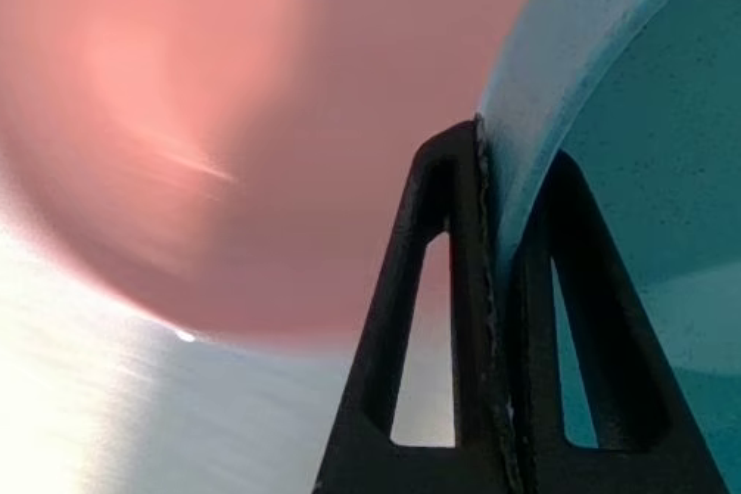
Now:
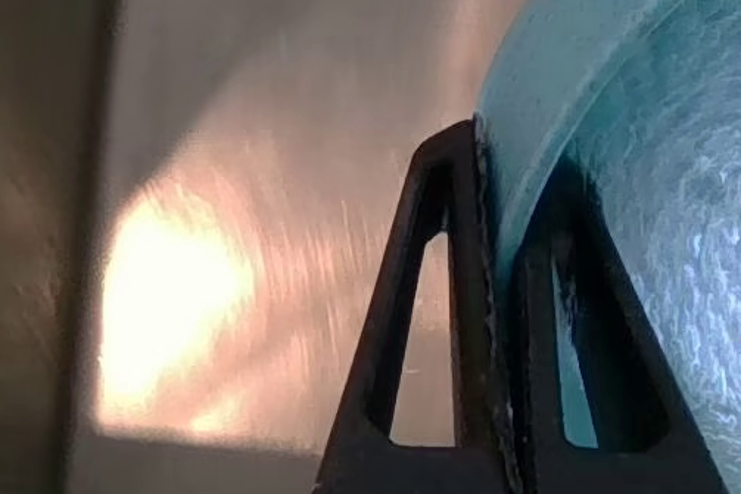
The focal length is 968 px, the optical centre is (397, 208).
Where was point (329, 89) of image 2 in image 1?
hidden
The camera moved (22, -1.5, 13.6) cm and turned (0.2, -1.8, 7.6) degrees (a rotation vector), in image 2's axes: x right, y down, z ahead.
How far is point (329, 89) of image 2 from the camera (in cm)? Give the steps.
Same point in image 1: hidden, so can't triangulate
Depth ~ 40.0 cm
